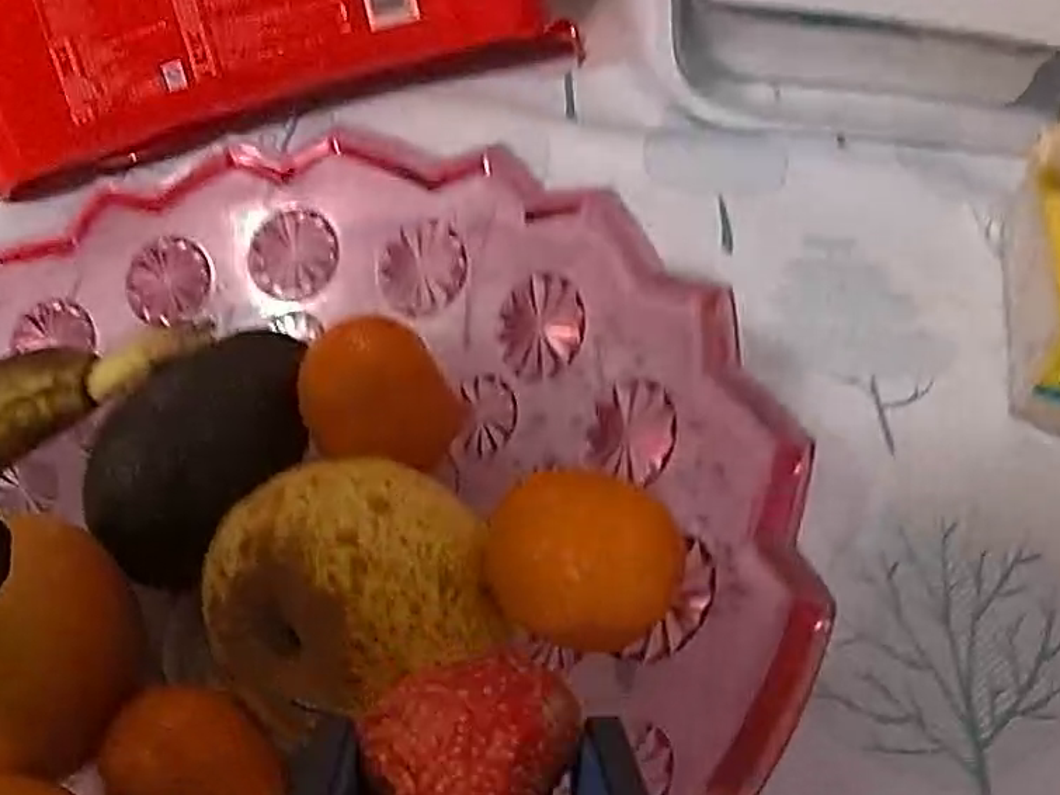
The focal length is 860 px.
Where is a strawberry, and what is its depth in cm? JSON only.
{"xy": [473, 767], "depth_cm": 10.1}
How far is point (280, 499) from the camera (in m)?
0.18
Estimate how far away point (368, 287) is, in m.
0.25
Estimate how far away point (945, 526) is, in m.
0.22
